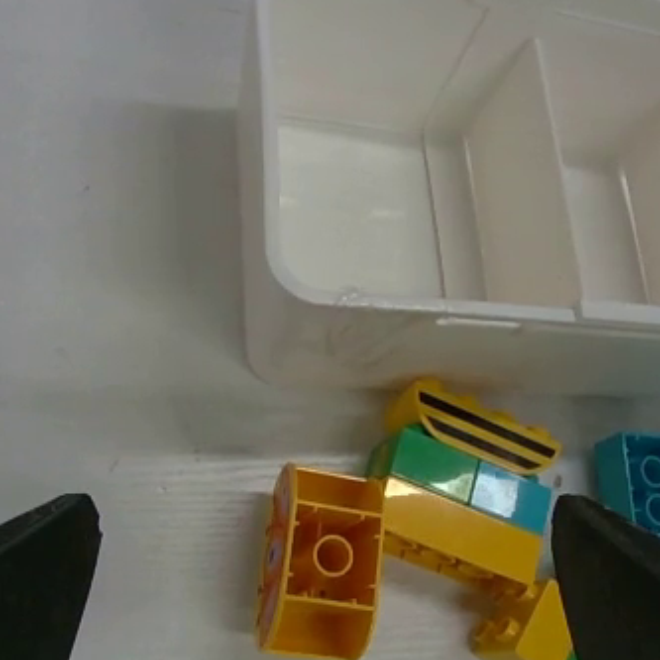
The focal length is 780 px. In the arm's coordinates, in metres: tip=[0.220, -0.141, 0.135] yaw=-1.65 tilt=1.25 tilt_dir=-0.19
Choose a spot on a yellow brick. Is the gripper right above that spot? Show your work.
Yellow brick: at (322, 571)
Where the gripper would land: (228, 597)
Gap right in the picture ~ 0.023 m
Gap up in the picture ~ 0.004 m
Picture right, in the arm's axes = (cos(yaw), sin(yaw)) = (cos(-1.65), sin(-1.65)) = (-0.079, -0.997)
Picture up, in the arm's axes = (-sin(yaw), cos(yaw)) = (0.997, -0.079)
Move = gap right * picture right + gap up * picture up = 0.023 * (-0.079, -0.997) + 0.004 * (0.997, -0.079) = (0.002, -0.023) m
Goal = tip + move = (0.220, -0.141) + (0.002, -0.023) = (0.222, -0.164) m
Distance to move = sqrt(0.002**2 + (-0.023)**2) = 0.023 m
Lined up (within 0.02 m)? 0.023 >= 0.02, so no
